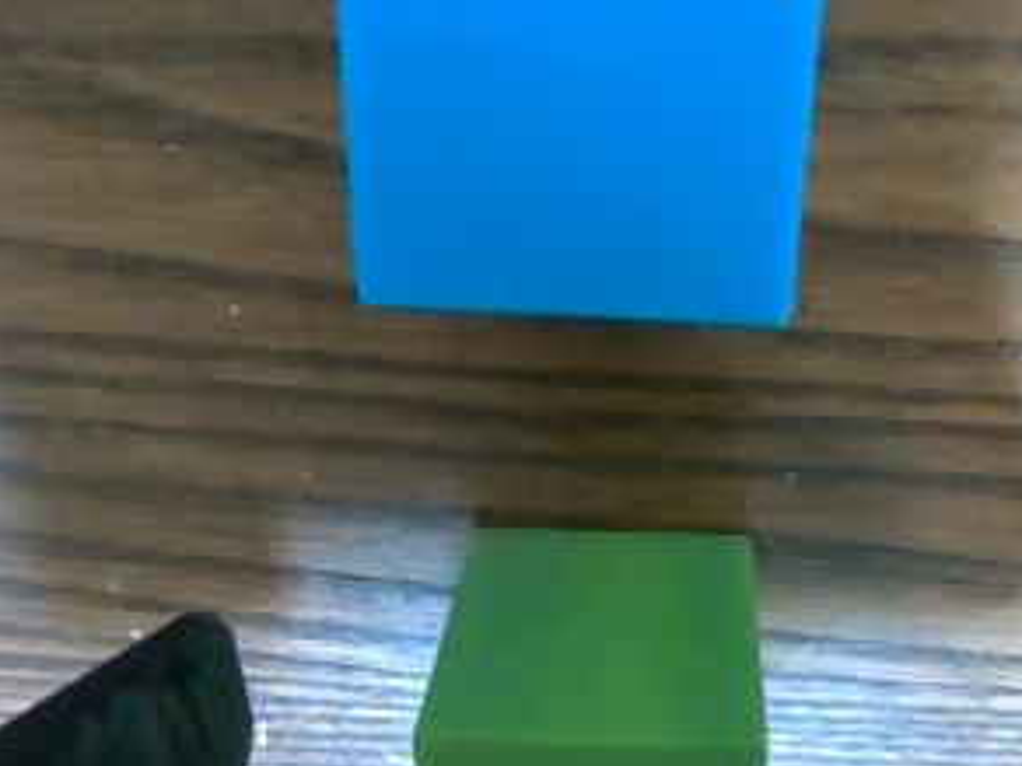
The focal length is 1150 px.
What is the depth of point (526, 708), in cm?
8.5
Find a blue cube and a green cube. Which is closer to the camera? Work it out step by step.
Blue cube: at (579, 75), depth ≈ 6.2 cm
Green cube: at (589, 732), depth ≈ 8.3 cm
Depths: 6.2 < 8.3
Answer: blue cube
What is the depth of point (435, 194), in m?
0.065
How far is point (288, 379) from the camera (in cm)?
10.0
